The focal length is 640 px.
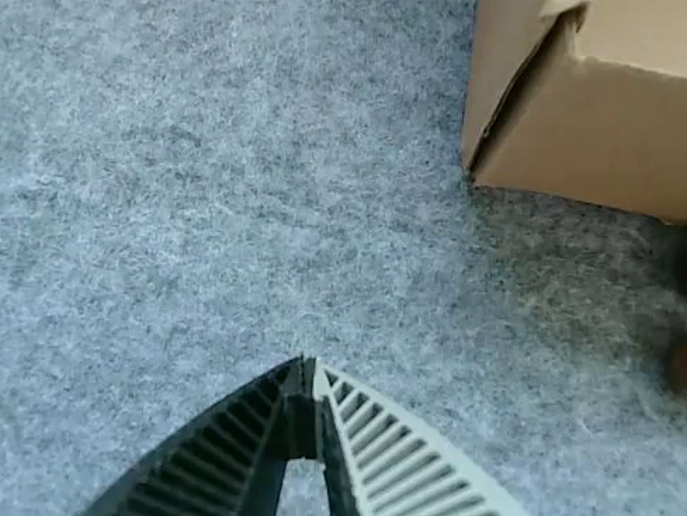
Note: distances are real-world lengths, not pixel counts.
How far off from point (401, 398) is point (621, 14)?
0.114 m

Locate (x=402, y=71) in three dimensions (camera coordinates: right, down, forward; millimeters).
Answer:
(14, -46, 158)

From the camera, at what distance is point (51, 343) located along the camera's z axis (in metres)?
0.137

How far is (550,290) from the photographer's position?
148 mm

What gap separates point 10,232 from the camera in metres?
0.142

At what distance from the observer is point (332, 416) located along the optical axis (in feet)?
0.350

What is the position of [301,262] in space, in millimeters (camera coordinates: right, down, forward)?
(-10, 1, 145)

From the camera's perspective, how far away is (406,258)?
0.147m

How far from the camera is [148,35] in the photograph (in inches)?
6.13

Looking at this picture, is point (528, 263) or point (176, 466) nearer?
point (176, 466)

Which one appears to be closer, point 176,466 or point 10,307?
point 176,466

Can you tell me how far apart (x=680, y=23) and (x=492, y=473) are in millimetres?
124

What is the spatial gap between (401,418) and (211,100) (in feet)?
0.297

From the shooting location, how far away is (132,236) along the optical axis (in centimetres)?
14.4

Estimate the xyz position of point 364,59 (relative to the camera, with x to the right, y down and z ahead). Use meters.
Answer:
(0.005, -0.049, 0.158)

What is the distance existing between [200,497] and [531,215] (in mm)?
101

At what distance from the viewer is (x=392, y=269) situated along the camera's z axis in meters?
0.146

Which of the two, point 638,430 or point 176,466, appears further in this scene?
point 638,430

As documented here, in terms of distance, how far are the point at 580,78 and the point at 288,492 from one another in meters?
0.097

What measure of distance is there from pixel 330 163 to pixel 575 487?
90mm

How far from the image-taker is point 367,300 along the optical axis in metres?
0.144
